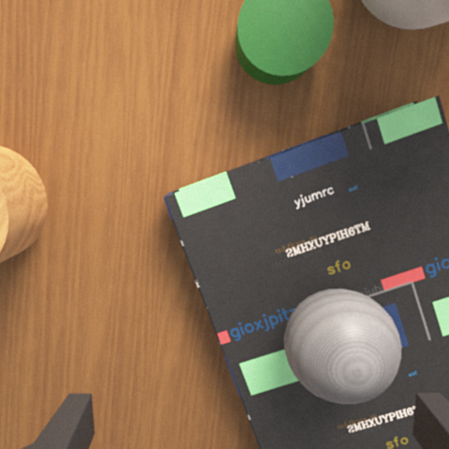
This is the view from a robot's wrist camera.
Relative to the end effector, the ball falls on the right.
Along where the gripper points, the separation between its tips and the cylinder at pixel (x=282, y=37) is 0.077 m.
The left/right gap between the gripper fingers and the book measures 0.053 m to the right.
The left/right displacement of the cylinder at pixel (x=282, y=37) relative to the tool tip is 0.016 m to the right.
